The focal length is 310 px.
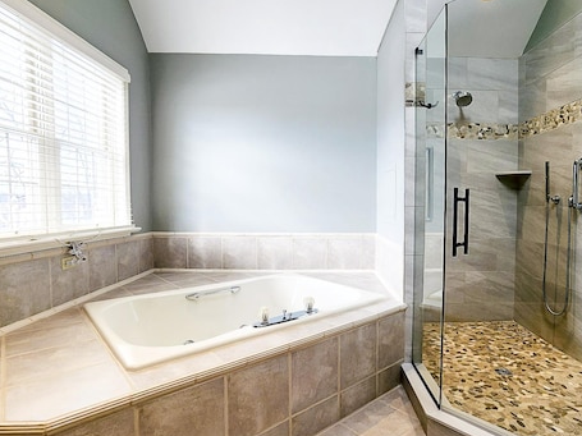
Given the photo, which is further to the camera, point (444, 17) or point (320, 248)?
point (320, 248)

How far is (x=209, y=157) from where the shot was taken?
284cm

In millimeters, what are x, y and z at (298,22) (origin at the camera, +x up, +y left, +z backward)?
(1555, -92, -2488)

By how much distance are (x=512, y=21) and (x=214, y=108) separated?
2537mm

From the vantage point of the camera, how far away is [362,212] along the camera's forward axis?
2.72 meters

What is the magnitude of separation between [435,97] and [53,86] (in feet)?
7.36

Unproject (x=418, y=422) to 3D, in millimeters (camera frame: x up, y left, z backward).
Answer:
(-1072, -679, -1494)

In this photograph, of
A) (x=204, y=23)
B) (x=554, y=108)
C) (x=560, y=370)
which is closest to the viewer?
(x=560, y=370)

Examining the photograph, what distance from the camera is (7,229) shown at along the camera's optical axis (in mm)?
1673

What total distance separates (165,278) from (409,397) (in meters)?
2.03

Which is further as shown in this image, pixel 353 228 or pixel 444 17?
pixel 353 228

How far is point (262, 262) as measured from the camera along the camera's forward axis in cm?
281

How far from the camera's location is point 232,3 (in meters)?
2.43

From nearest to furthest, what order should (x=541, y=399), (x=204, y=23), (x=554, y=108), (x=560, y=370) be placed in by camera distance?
(x=541, y=399)
(x=560, y=370)
(x=554, y=108)
(x=204, y=23)

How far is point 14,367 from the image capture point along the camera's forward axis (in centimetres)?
131

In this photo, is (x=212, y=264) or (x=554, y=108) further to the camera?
(x=212, y=264)

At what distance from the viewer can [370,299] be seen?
1.89 metres

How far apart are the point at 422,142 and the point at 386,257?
3.00 ft

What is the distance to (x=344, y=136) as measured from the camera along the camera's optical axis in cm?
271

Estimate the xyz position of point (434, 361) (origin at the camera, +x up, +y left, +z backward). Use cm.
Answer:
(-88, -89, -175)

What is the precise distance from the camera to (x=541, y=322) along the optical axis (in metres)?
2.11

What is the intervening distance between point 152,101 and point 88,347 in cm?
214

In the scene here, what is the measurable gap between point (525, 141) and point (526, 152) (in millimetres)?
100
